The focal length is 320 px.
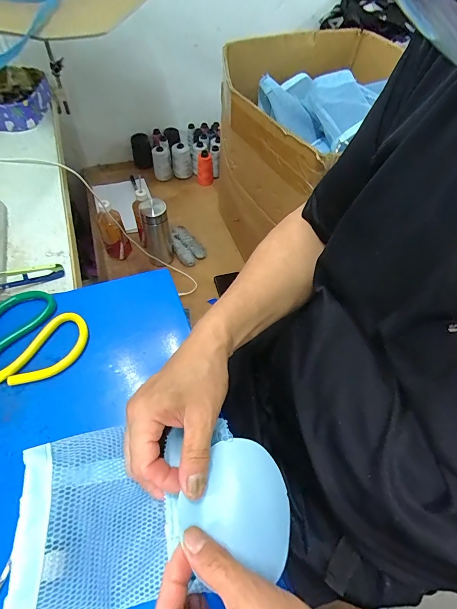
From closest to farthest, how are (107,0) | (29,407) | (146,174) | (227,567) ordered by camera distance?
(227,567) < (29,407) < (107,0) < (146,174)

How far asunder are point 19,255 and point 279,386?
1.357 feet

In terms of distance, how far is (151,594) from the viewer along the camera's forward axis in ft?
0.855

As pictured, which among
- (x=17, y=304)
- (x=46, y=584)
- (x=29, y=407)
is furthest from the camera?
(x=17, y=304)

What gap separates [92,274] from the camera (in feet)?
4.186

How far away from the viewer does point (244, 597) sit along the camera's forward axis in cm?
18.8

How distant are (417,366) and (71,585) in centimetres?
30.1

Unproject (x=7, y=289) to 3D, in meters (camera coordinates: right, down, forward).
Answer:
(-0.285, -0.019, 0.419)

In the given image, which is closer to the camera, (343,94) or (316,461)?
(316,461)

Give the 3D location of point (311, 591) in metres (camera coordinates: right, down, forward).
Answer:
(0.085, 0.294, 0.332)

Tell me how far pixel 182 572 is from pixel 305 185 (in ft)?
1.788

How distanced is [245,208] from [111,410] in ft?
2.085

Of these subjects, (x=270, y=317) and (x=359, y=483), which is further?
(x=270, y=317)

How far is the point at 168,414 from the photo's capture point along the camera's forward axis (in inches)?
10.08

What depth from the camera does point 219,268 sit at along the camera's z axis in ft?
3.364

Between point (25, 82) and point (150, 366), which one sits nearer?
point (150, 366)

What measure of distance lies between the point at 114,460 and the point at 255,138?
0.602m

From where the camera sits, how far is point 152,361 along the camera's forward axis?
1.215ft

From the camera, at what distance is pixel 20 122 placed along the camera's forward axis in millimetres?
618

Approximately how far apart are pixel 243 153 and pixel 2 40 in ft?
1.448

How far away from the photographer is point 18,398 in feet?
1.097

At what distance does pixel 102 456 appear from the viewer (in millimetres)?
298

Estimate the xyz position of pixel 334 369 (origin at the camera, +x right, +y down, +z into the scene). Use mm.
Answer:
(94, 58, 289)
